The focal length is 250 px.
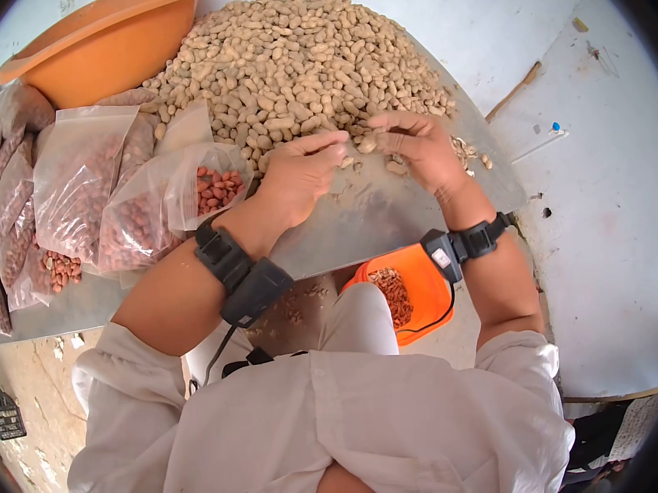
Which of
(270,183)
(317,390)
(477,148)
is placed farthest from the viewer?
(477,148)

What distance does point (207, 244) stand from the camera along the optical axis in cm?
20.8

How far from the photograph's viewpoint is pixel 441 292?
920mm

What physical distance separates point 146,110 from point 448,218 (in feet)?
1.51

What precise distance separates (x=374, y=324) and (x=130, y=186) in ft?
1.79

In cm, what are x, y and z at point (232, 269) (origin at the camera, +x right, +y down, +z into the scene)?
(-8.8, 2.1, 21.9)

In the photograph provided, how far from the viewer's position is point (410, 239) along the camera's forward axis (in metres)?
0.35

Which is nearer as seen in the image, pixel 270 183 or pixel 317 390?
pixel 317 390

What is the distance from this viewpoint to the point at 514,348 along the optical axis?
20.4cm

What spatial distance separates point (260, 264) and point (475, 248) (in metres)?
0.23

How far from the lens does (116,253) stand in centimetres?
21.1

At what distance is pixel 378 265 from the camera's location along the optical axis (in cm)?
105.0

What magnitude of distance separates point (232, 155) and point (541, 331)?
0.46 metres

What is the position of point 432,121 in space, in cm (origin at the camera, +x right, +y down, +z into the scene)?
(11.9, -14.0, 24.2)

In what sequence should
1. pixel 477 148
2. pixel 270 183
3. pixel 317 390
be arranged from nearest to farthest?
1. pixel 317 390
2. pixel 270 183
3. pixel 477 148

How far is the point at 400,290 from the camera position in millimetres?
1053

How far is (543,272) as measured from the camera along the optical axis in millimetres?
1451

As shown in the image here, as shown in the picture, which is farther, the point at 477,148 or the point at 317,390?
the point at 477,148

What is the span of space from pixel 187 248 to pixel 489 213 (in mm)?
325

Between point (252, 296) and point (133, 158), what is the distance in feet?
0.85

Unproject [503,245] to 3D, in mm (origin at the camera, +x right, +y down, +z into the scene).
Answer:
(207, -1, 245)

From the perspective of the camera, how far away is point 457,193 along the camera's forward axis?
0.825 ft
